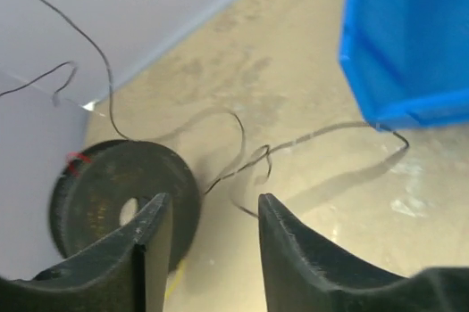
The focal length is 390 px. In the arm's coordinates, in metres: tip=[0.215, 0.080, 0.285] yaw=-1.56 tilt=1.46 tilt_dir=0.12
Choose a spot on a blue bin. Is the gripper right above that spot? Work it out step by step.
Blue bin: at (455, 49)
Where the gripper would land: (457, 295)
Error right in the image ≈ 0.065 m
Error up in the image ≈ 0.225 m
Image right, in the arm's axes = (cos(yaw), sin(yaw)) = (cos(-1.56), sin(-1.56)) = (0.011, -1.000)
Image up, in the arm's axes = (-sin(yaw), cos(yaw)) = (1.000, 0.011)
Move = error right × image right + error up × image up = 0.065 × (0.011, -1.000) + 0.225 × (1.000, 0.011) = (0.226, -0.063) m
Target = tip + move = (0.215, 0.080) + (0.226, -0.063) = (0.441, 0.017) m
Length of the move = √(0.226² + (-0.063)²) = 0.235 m
Lined up (within 0.02 m)? 0.235 ≥ 0.02, so no
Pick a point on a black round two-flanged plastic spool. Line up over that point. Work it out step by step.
Black round two-flanged plastic spool: at (134, 169)
Where the gripper would land: (457, 295)
Error right in the image ≈ -0.289 m
Error up in the image ≈ 0.176 m
Image right, in the arm's axes = (cos(yaw), sin(yaw)) = (cos(-1.56), sin(-1.56)) = (0.011, -1.000)
Image up, in the arm's axes = (-sin(yaw), cos(yaw)) = (1.000, 0.011)
Move = error right × image right + error up × image up = -0.289 × (0.011, -1.000) + 0.176 × (1.000, 0.011) = (0.173, 0.291) m
Target = tip + move = (0.215, 0.080) + (0.173, 0.291) = (0.388, 0.371) m
Length of the move = √(0.173² + 0.291²) = 0.339 m
Already lined up (within 0.02 m)? 0.339 ≥ 0.02, so no
